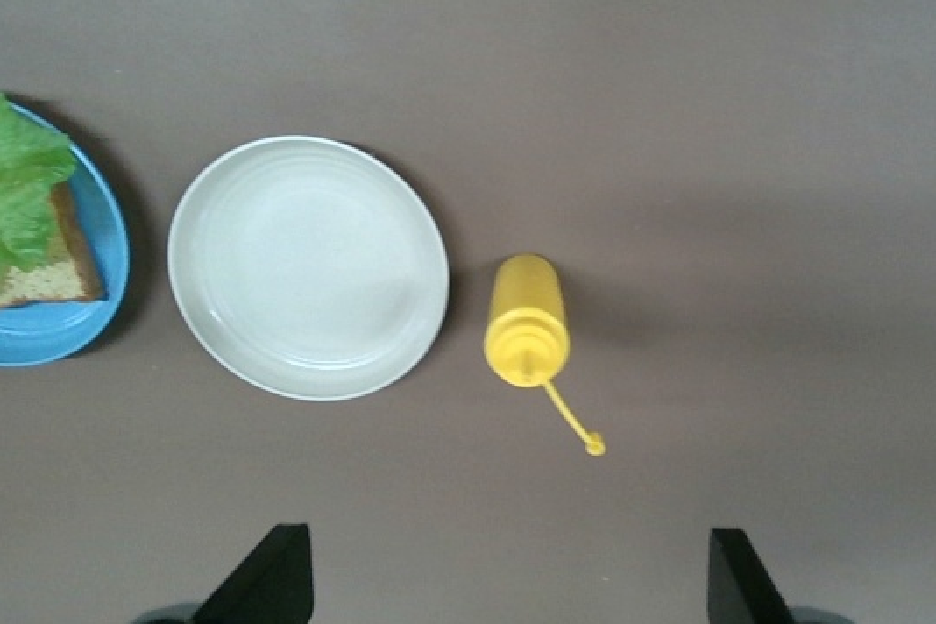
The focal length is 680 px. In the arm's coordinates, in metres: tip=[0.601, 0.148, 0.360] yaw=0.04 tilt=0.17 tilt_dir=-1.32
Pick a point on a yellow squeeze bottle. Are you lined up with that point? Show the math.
Yellow squeeze bottle: pixel (528, 333)
Going straight down, the gripper lands at: (524, 241)
Error right in the image ≈ 0.002 m
Error up in the image ≈ -0.023 m
Image right, in the arm's axes = (cos(yaw), sin(yaw)) = (cos(0.04), sin(0.04)) = (0.999, 0.040)
Image up, in the arm's axes = (-sin(yaw), cos(yaw)) = (-0.040, 0.999)
Move = error right × image right + error up × image up = 0.002 × (0.999, 0.040) + (-0.023) × (-0.040, 0.999) = (0.003, -0.023) m
Target = tip + move = (0.601, 0.148) + (0.003, -0.023) = (0.604, 0.125) m
Distance to move = √(0.003² + (-0.023)²) = 0.023 m
Lined up (within 0.02 m)? 0.023 ≥ 0.02, so no
